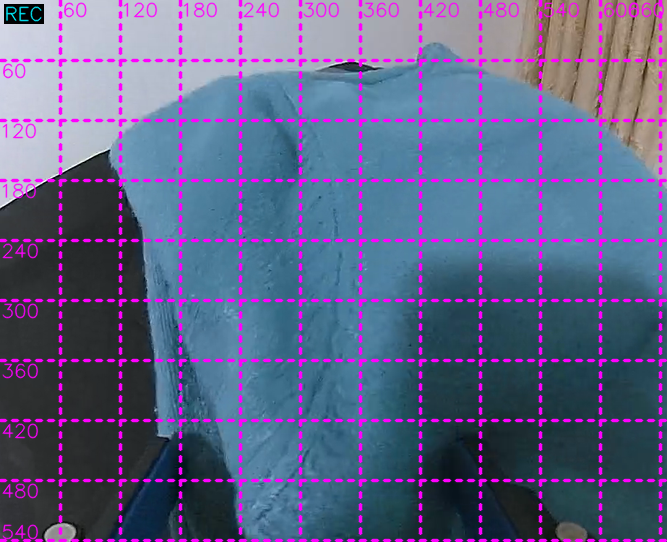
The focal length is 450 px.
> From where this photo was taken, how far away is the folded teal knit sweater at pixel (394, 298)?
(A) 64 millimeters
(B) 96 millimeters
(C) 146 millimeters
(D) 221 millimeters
(C)
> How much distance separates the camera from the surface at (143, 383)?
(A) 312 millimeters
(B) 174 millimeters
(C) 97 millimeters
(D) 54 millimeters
(B)
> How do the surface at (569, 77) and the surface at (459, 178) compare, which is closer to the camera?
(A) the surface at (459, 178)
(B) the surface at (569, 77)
(A)
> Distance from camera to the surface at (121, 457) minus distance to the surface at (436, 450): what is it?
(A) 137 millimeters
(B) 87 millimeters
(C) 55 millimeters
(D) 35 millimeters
(D)
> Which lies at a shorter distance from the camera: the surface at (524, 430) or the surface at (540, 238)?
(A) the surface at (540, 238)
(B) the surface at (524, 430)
(B)
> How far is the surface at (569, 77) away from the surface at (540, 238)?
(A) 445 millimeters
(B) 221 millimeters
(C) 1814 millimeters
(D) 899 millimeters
(D)
